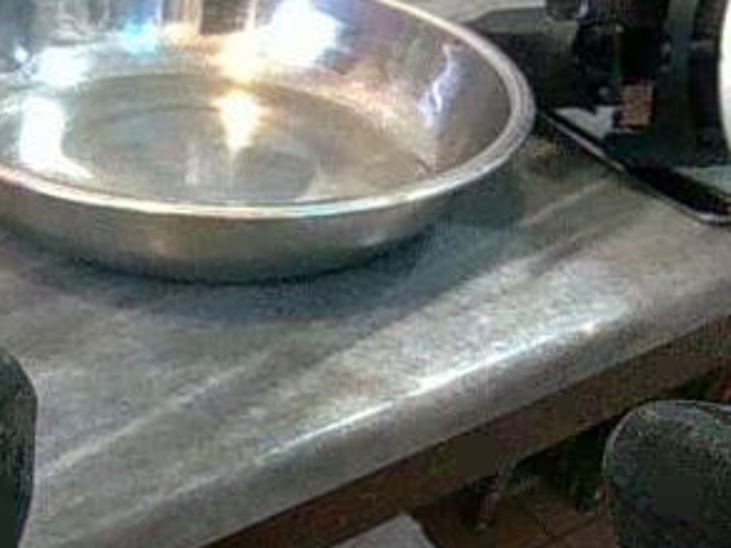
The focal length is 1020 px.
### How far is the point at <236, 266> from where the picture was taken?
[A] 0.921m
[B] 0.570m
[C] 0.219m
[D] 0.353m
[C] 0.219m

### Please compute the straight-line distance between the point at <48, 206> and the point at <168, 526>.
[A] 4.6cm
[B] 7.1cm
[B] 7.1cm

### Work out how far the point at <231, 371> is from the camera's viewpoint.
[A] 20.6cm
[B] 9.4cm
[A] 20.6cm

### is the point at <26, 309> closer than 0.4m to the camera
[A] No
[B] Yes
[B] Yes

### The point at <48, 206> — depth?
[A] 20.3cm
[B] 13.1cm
[A] 20.3cm

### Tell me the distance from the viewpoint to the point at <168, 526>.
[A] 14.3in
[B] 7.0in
[B] 7.0in

